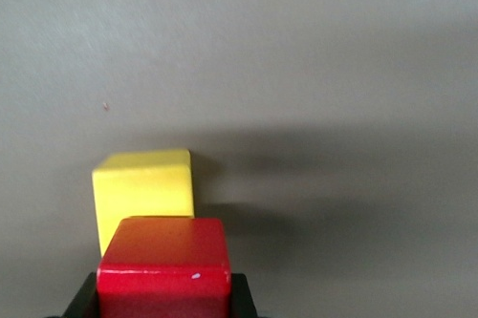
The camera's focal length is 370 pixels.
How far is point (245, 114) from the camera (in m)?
0.228
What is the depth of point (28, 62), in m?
0.224
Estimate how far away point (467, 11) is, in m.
0.217
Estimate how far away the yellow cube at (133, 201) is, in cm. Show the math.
Real span ≈ 4.9 cm
Endpoints: (95, 205), (192, 196)
Span in the image = √((192 - 95)² + (205 - 196)²) = 97 px
Distance = focal length · real span / span in the image = 370 · 4.9 / 97 = 18.7 cm
